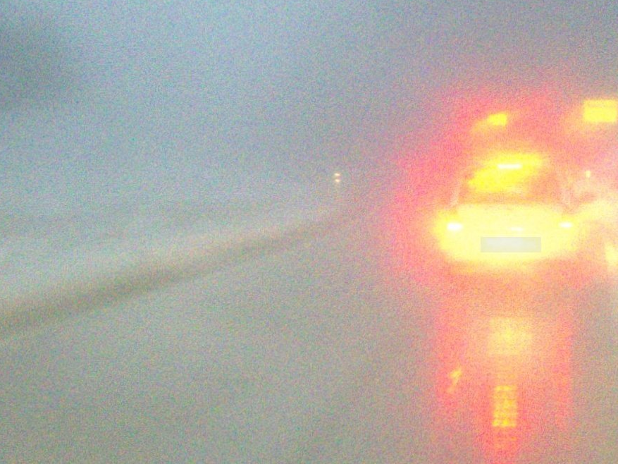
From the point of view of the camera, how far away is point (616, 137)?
63675 millimetres

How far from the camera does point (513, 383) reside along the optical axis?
86.9ft

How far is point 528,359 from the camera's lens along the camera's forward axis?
26.5 metres

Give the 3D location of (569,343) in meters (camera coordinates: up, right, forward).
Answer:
(-1.21, 2.86, 26.50)

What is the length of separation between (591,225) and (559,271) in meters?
0.65

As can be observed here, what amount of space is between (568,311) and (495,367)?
1008 mm

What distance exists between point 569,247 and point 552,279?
16.1 inches

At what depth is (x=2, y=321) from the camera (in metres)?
21.2

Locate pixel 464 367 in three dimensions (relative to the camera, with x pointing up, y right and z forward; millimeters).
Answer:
(-1483, 1702, 26567)

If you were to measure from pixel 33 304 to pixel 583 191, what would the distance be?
6930 mm

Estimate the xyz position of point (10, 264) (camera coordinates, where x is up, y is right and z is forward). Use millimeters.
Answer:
(-287, -2614, 21182)

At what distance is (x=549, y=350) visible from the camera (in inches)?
1043

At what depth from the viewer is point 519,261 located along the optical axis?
2647 cm

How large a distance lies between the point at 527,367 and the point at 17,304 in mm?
6468

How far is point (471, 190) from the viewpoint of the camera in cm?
2663

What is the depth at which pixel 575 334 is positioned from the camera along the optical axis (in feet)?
86.6

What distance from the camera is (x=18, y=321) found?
21.2 meters

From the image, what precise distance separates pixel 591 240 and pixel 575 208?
387mm
